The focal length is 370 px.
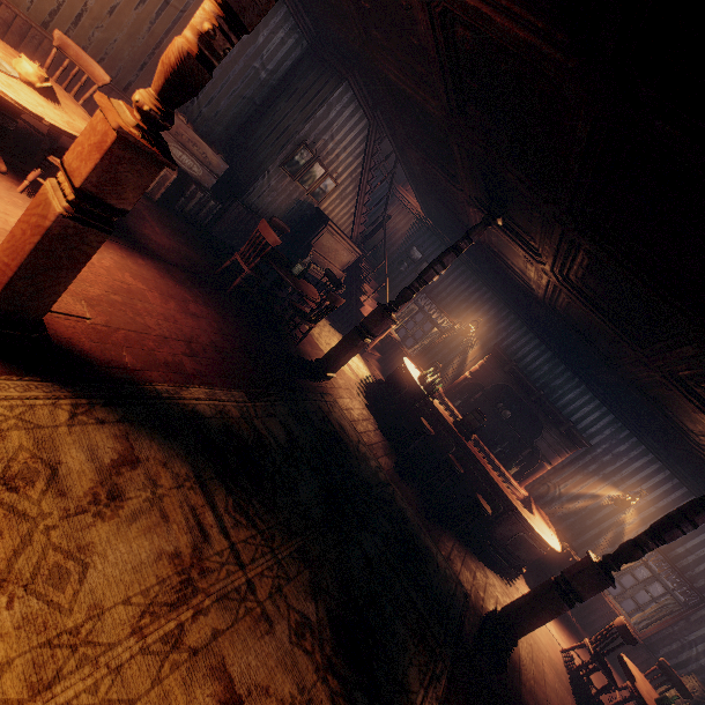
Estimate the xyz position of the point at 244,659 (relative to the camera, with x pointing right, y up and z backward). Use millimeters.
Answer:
(-638, -1814, -2193)

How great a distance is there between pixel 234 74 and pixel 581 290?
6.93 metres

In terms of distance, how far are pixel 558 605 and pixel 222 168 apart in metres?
8.27

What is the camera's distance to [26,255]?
2122mm

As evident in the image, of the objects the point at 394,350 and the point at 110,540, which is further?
the point at 394,350

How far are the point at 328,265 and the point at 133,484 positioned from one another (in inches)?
299

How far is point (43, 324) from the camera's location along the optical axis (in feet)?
8.30

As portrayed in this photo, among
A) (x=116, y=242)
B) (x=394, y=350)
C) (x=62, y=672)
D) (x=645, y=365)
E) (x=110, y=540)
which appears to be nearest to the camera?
(x=62, y=672)

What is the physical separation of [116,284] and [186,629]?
321 centimetres

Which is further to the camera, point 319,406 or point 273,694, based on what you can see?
point 319,406

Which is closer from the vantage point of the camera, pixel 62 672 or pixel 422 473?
pixel 62 672

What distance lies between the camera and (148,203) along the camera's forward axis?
590 centimetres

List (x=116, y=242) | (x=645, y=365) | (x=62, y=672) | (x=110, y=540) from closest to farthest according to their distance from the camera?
(x=62, y=672), (x=110, y=540), (x=116, y=242), (x=645, y=365)

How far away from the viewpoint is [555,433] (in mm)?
8897

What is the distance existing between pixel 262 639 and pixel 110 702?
0.92m

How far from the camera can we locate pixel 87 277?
11.6ft

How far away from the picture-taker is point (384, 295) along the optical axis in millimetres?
11555

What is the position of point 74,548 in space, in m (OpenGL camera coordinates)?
(-1.44, -1.02, -1.93)

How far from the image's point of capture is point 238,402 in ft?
13.1

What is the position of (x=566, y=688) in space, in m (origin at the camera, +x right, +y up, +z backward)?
(3.21, -5.01, -5.50)

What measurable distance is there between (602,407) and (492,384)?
2.56m

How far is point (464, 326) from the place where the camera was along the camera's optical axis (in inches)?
412

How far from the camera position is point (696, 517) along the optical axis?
13.8ft
